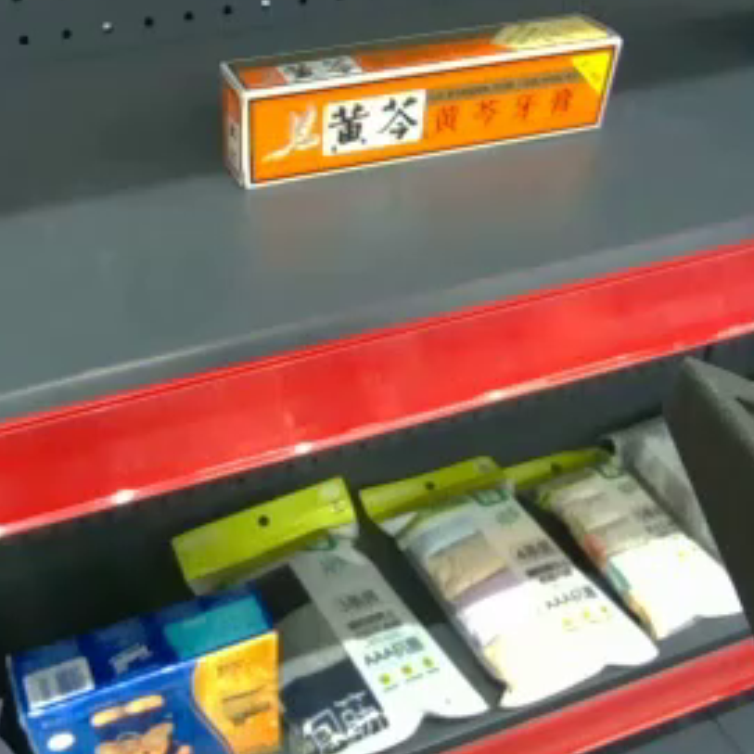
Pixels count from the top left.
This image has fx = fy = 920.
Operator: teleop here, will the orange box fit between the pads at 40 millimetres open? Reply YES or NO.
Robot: NO
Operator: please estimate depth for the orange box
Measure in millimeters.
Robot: 413
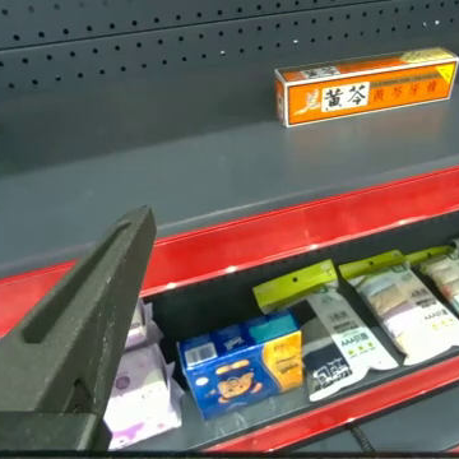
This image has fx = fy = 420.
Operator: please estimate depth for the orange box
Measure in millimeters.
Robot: 410
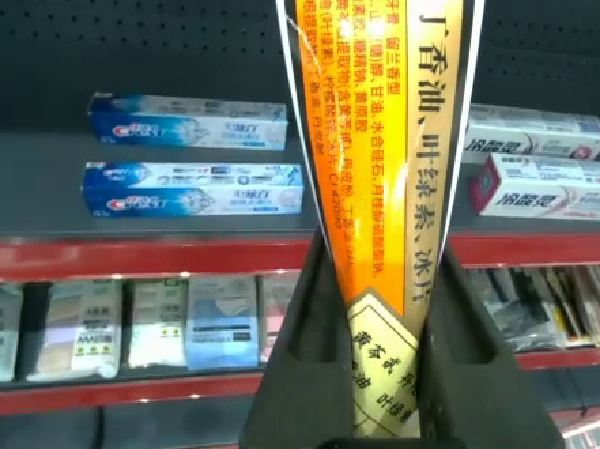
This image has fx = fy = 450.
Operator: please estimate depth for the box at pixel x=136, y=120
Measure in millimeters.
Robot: 463
